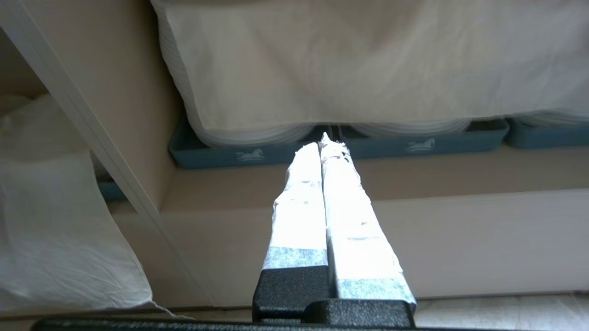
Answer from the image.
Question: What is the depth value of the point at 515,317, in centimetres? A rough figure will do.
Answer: 62 cm

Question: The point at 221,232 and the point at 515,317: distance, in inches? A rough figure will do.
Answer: 25 in

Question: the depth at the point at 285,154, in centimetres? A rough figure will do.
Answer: 46 cm

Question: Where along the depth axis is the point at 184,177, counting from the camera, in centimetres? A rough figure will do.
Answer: 47 cm

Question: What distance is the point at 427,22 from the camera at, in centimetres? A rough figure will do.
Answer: 33 cm

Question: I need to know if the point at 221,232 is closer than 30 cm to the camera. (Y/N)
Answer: N

